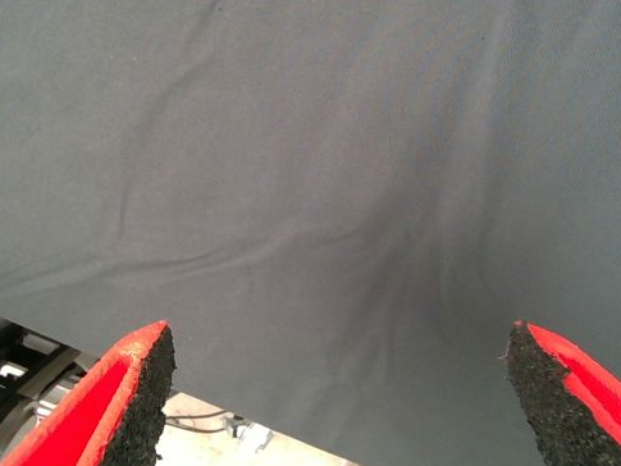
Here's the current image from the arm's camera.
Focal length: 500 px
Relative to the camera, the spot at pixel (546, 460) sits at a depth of 3.4 inches.
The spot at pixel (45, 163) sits 9.9 inches from the camera.
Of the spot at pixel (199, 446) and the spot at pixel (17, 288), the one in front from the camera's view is the spot at pixel (17, 288).
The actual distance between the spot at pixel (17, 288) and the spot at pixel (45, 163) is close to 3.1 inches.
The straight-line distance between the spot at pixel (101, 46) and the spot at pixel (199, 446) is 58.8 inches.
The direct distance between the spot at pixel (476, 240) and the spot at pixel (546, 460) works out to 7.2 inches.
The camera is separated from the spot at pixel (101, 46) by 9.1 inches.
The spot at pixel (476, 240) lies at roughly 10.2 inches from the camera.
